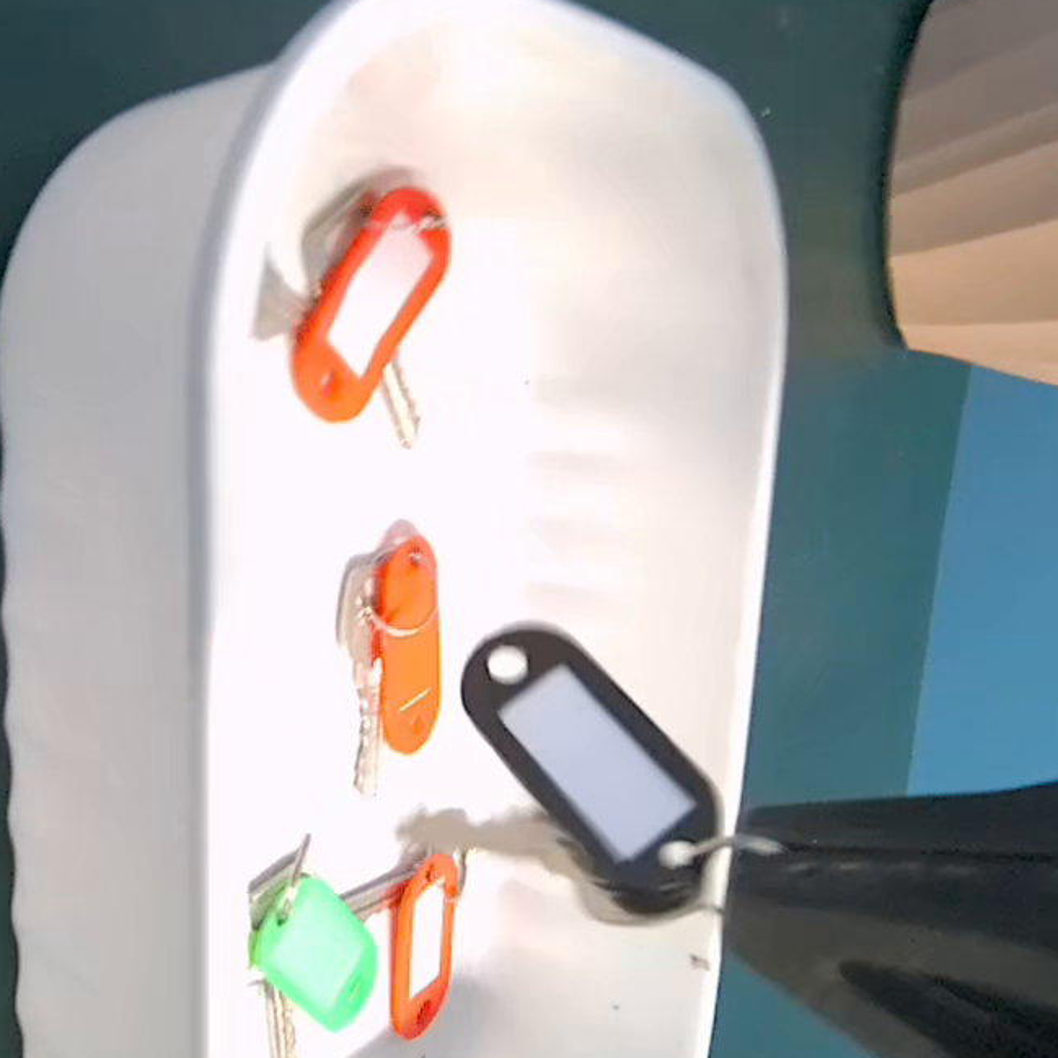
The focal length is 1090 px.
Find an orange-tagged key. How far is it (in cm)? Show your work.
Location: (406, 568)
Edge pixels: (401, 534), (410, 752)
Size in pixels = √((410 - 401)² + (752 - 534)²) = 218 px
Actual size ≈ 4.9 cm
Depth = focal length · actual size / size in pixels = 1090 · 4.9 / 218 = 24.5 cm
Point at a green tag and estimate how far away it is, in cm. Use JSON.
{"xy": [308, 947], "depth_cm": 23.3}
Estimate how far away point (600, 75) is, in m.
0.166
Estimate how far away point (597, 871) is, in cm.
16.7
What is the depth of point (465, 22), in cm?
14.0
